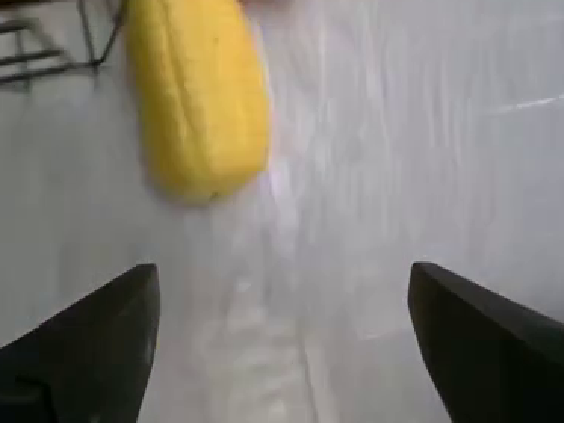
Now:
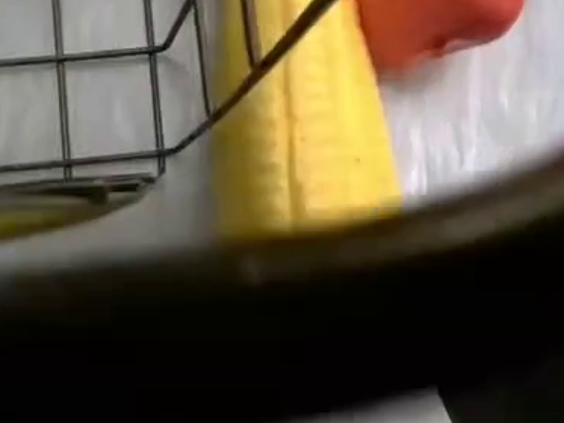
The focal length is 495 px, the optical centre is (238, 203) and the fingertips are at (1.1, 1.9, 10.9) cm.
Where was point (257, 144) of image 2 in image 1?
[151, 41]
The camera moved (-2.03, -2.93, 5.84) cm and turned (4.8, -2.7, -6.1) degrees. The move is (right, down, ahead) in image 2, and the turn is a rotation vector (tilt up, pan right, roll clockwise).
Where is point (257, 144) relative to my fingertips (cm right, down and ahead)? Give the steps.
In image 1: (151, 41)
Lens distortion: small
Without the rotation = (151, 41) rotated by (-4.8, 2.7, 6.1) degrees = (192, 80)
Disparity in x = 192 − 257 = -65 px
Pixels from centre = 192 − 238 = -46 px
Depth = (focal length × move right − pixels from centre × move ahead) ÷ disparity = (495 × (-2.03) − (-46) × 5.84) ÷ (-65) = (-1004.85 − (-268.64)) ÷ (-65) = -736.21 ÷ (-65) = 11.3 cm
Right of the camera = (x − centre x) × depth ÷ focal length = (257 − 238) × 11.3 ÷ 495 = 0.4 cm
Down from the camera = (y − centre y) × depth ÷ focal length = (144 − 203) × 11.3 ÷ 495 = -1.3 cm
Offset = (right, down, depth) − fingertips = (0.4, -1.3, 11.3) − (1.1, 1.9, 10.9) = (-0.7, -3.2, 0.4) cm
Between the fingers? no
